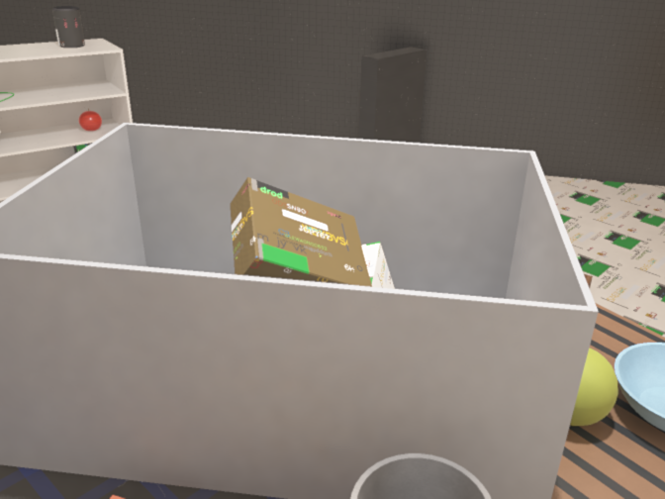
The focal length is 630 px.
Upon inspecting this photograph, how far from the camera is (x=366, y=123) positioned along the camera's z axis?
261.9 cm

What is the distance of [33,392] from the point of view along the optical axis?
419mm

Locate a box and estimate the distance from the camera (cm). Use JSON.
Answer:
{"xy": [294, 238], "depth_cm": 40.7}

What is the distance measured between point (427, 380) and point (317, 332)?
0.070m

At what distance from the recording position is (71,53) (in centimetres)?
185.7

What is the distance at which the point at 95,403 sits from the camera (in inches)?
16.34

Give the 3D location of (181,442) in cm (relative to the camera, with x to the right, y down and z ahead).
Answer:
(-9.9, 12.6, 42.0)

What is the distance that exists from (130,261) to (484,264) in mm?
347

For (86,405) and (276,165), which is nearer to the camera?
(86,405)

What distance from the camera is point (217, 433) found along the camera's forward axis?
412 mm

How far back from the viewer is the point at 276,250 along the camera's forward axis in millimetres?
389

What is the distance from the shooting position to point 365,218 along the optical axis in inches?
23.91

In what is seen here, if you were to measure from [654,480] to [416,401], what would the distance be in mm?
208

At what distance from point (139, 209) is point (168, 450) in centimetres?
28.9

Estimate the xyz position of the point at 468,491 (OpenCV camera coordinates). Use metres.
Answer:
(0.070, 0.125, 0.325)

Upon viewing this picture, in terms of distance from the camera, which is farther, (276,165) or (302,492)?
(276,165)

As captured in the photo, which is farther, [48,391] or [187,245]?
[187,245]

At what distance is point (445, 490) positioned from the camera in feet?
1.104
